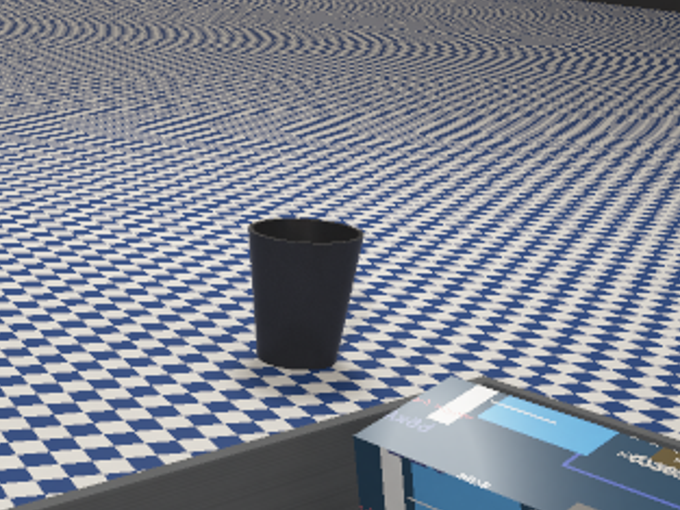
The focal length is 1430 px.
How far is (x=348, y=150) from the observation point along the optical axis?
1.907m

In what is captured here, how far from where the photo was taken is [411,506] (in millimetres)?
600

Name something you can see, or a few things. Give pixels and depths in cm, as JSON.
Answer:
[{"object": "cup", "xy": [300, 289], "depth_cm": 96.1}]

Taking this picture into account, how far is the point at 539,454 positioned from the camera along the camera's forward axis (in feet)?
1.923

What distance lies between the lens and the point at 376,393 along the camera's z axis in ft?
3.107

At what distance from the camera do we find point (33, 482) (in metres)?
0.752

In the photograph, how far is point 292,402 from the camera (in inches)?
36.05

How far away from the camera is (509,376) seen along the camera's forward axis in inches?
39.65
